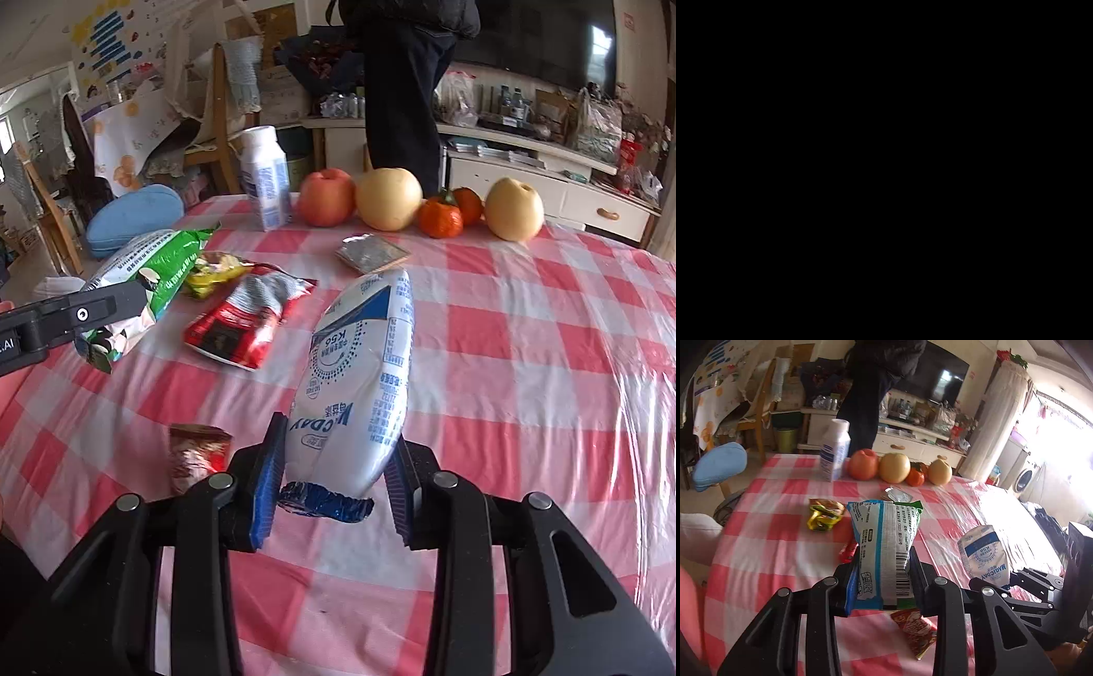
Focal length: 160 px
- As seen in the photo, which lies farther from the camera: the green-and-white snack bag at (884, 547) or the yellow crumpled wrapper at (824, 515)?
- the yellow crumpled wrapper
- What's the camera depth reading for the spot at (1015, 559), in cm? No need to be exact.
- around 33 centimeters
- Measure the spot at (787, 540) to the yellow crumpled wrapper at (824, 515), straight line. [cm] No need to be exact.
- around 7 centimeters
